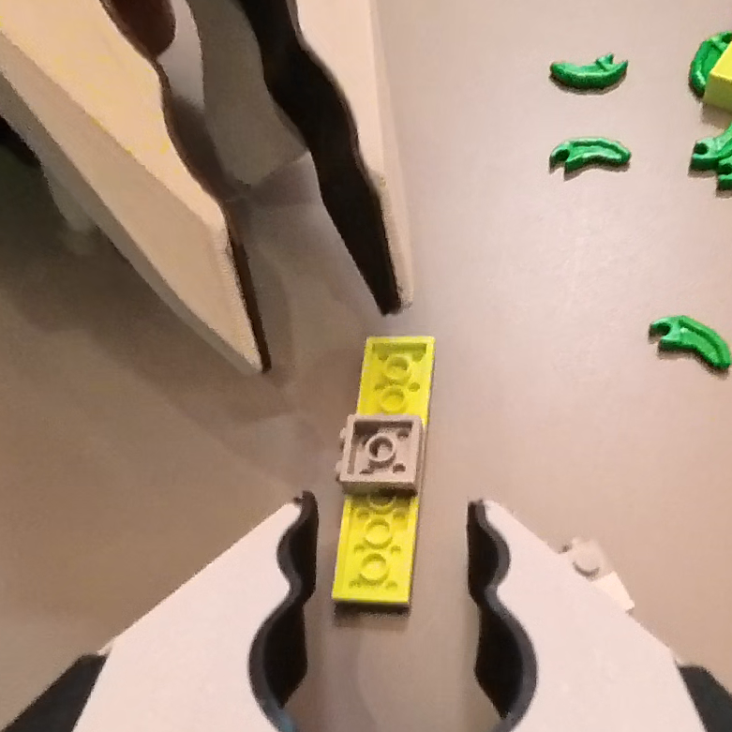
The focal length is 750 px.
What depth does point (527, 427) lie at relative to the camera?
0.559ft

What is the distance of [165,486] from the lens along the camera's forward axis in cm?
18.0

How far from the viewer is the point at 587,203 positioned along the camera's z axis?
20.2cm

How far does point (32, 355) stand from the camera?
0.210 m

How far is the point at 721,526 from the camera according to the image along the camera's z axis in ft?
0.488
